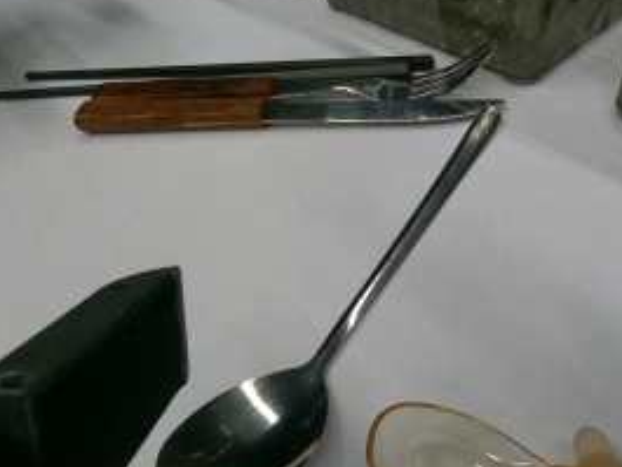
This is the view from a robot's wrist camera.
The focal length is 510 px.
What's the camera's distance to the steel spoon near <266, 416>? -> 13.2cm
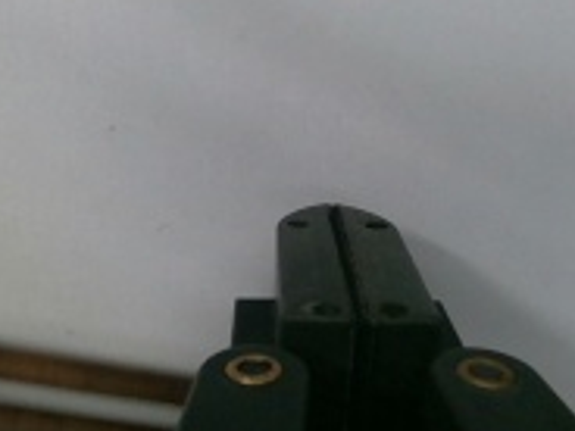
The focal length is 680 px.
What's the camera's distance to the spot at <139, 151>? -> 12.6cm
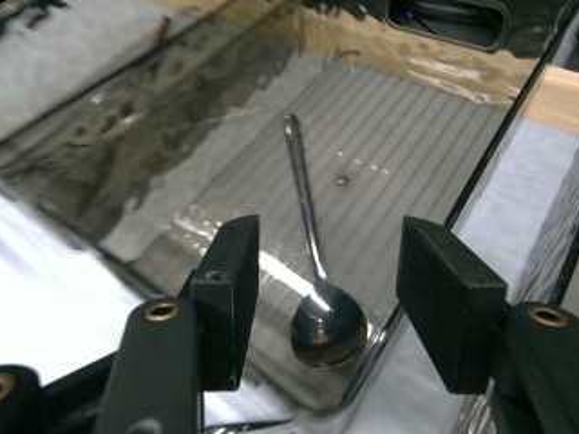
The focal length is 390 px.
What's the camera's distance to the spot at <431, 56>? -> 28.5cm
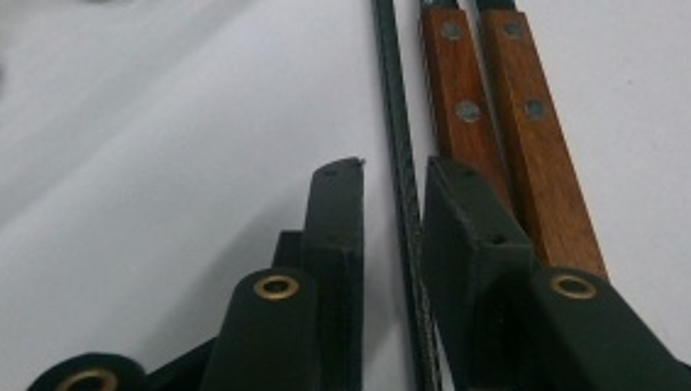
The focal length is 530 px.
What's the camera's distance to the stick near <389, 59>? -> 14.7cm
